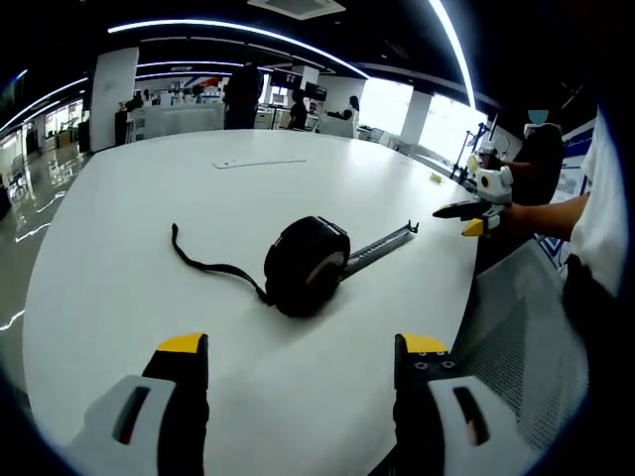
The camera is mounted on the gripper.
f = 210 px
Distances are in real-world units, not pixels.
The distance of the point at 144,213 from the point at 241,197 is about 0.18 meters.
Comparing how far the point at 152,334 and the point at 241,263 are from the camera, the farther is the point at 241,263.
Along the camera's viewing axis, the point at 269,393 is 0.13 meters out.
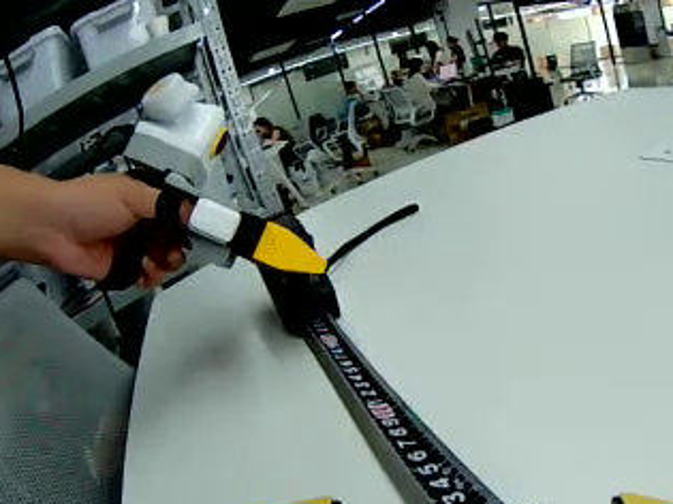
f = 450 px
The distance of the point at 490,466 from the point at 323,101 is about 6.15 meters.
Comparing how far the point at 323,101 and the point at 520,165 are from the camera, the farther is the point at 323,101.
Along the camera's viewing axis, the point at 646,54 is 4.23 meters out.
